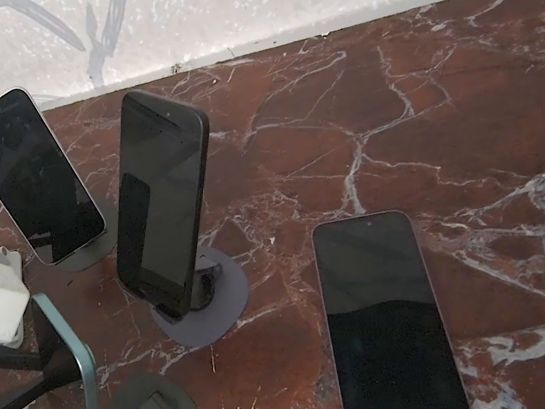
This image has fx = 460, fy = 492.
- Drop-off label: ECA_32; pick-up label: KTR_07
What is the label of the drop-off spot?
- ECA_32
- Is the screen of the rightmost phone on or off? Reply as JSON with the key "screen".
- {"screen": "off"}
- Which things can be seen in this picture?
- Phones, a round-based stand, a white object at the left edge, a teal-edged object, and a brown marble surface with a pale wall behind it.
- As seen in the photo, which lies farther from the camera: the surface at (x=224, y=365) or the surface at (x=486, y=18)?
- the surface at (x=486, y=18)
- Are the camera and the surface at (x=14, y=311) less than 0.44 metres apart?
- yep
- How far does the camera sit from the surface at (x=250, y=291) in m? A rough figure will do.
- about 0.40 metres
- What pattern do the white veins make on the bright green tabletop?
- The tabletop is reddish-brown rather than green, and its white veins form an irregular, branching pattern.
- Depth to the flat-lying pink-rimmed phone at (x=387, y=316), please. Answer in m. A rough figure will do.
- about 0.36 metres
